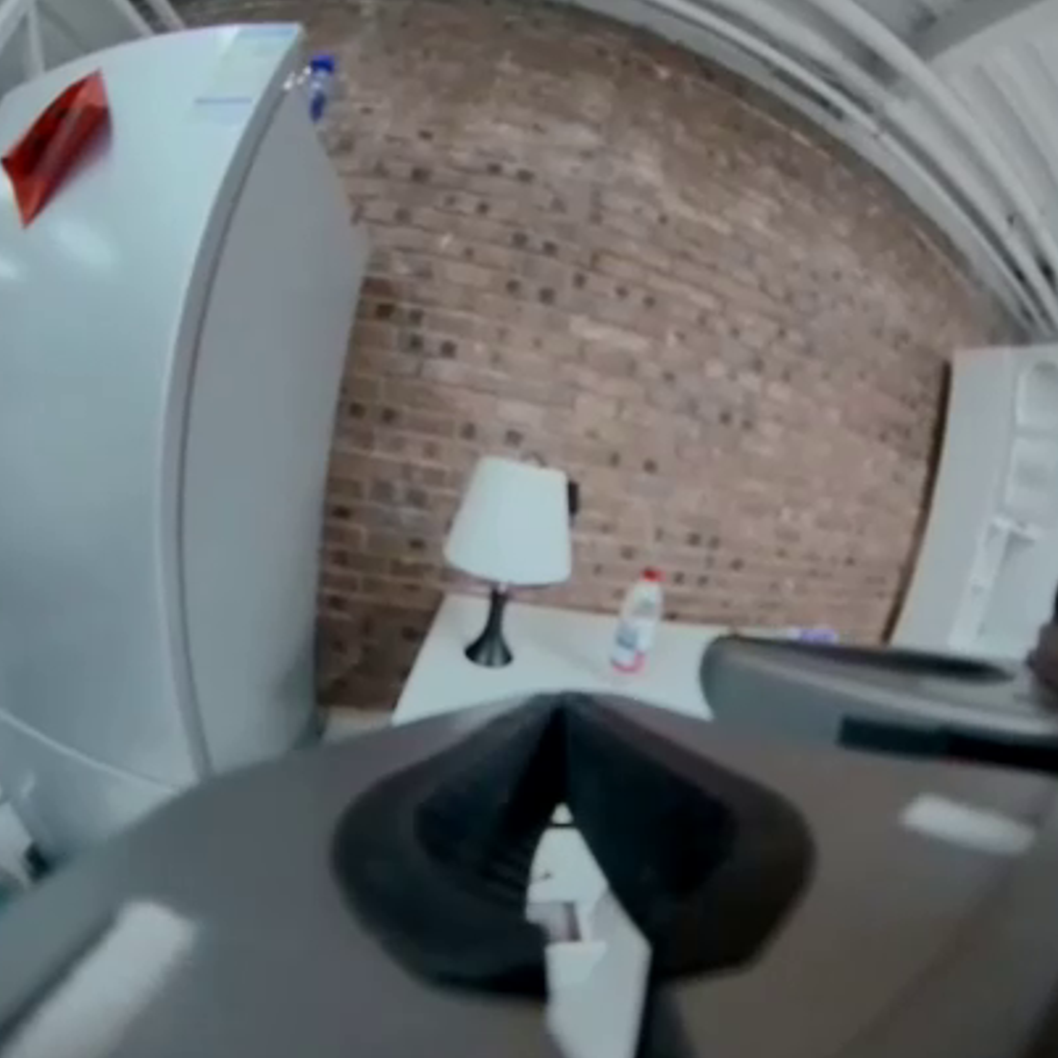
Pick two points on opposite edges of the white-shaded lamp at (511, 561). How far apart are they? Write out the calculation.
True size ≈ 18.8 cm
Edges: (448, 561), (569, 561)
Size in the image = 569 − 448 = 121 px
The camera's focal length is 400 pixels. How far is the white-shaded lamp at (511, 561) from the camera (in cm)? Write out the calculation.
Depth = focal length × true size / size in the image = 400 × 18.8 / 121 = 62.1 cm
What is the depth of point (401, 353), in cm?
83.4
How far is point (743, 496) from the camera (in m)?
1.081
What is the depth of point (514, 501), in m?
0.586
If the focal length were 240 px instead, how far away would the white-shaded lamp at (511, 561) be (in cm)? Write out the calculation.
Depth = focal length × true size / size in the image = 240 × 18.8 / 121 = 37.3 cm
